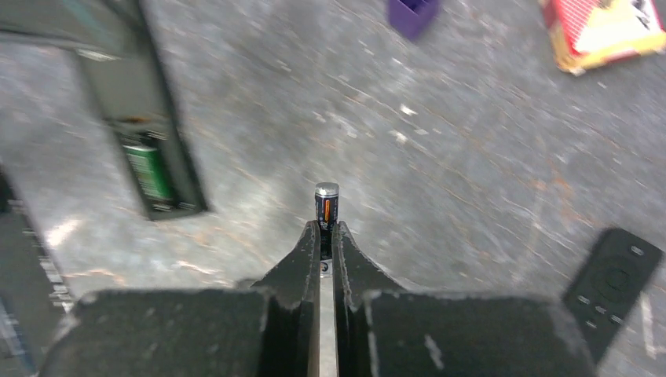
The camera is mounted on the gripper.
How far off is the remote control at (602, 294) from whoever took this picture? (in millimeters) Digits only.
241
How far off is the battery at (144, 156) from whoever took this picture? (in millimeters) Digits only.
168
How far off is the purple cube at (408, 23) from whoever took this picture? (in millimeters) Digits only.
277
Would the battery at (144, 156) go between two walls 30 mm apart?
Yes.
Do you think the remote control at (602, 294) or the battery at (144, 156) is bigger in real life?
remote control
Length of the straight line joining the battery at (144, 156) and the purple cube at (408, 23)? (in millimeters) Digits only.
224
